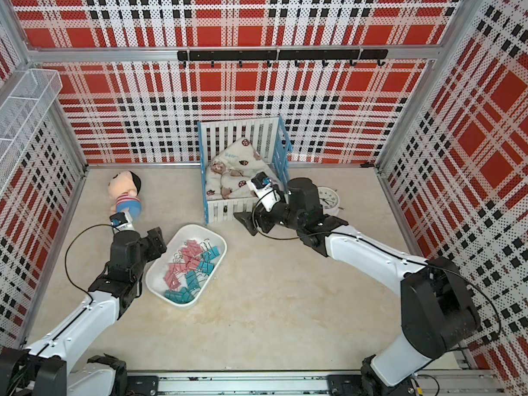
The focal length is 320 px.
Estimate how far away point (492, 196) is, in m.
0.78
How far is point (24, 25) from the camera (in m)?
0.86
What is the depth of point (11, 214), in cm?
86.8
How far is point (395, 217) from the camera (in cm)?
108.7
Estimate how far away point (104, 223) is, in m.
0.74
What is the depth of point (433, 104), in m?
0.99
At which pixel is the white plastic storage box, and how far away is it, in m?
(181, 275), 0.935 m
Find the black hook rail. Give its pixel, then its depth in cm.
(351, 55), 90.4 cm
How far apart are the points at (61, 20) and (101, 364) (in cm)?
86.2
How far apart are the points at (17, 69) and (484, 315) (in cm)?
140.4
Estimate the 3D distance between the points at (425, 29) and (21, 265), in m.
1.32
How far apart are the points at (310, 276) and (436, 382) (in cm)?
36.9
